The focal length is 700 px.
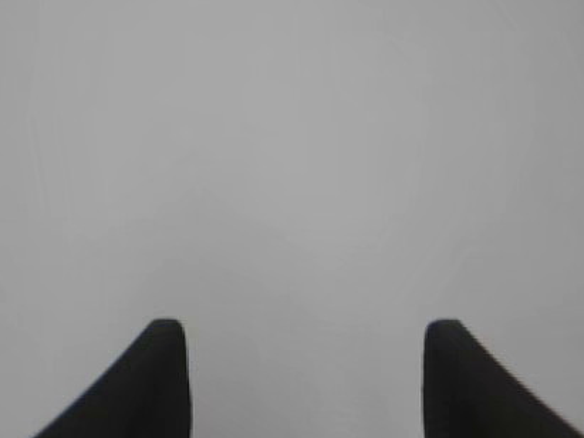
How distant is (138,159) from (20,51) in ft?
0.605

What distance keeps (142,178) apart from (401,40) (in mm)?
232

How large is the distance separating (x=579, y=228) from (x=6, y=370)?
1.117 ft

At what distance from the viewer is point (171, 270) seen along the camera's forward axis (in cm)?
43.0

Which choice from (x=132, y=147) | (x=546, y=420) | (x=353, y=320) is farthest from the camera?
(x=132, y=147)

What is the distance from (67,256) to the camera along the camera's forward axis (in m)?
0.445

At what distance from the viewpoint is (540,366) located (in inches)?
14.61

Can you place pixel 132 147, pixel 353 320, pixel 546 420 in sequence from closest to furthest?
1. pixel 546 420
2. pixel 353 320
3. pixel 132 147

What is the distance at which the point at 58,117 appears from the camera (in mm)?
531

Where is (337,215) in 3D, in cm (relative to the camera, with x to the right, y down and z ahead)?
(2.9, -0.2, 44.5)

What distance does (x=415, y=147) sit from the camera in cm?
47.6

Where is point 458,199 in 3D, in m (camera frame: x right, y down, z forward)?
(0.105, -0.012, 0.444)

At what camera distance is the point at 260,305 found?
41.0 cm

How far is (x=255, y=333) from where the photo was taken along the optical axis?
398mm

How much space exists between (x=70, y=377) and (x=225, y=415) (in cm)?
9.1

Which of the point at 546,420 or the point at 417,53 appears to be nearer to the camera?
the point at 546,420

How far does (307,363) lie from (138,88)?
10.70 inches

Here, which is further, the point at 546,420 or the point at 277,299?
the point at 277,299

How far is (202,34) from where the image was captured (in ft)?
1.903

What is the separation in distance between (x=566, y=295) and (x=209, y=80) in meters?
0.302

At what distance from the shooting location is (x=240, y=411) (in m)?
0.371

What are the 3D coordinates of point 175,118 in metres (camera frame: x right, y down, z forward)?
(-0.087, -0.075, 0.517)
